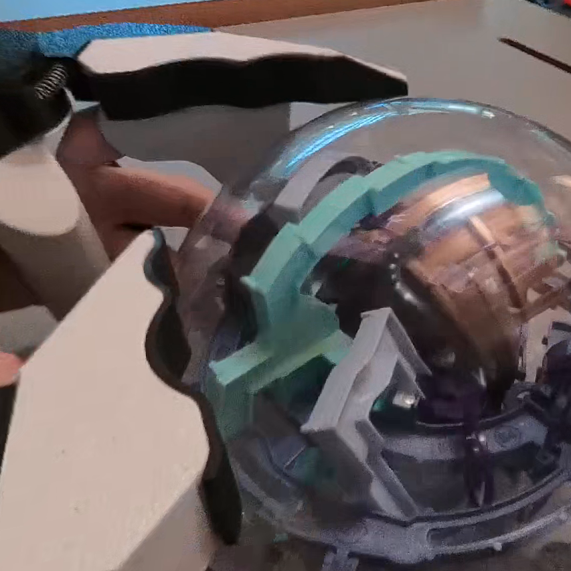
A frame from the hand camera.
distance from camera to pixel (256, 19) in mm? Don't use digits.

six hundred thirty-seven millimetres

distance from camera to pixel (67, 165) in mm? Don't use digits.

two hundred seven millimetres

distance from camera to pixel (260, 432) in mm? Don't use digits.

one hundred thirty-three millimetres

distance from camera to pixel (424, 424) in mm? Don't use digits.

one hundred eighteen millimetres

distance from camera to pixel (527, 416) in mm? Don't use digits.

one hundred sixteen millimetres

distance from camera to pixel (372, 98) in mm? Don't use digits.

one hundred sixty-four millimetres

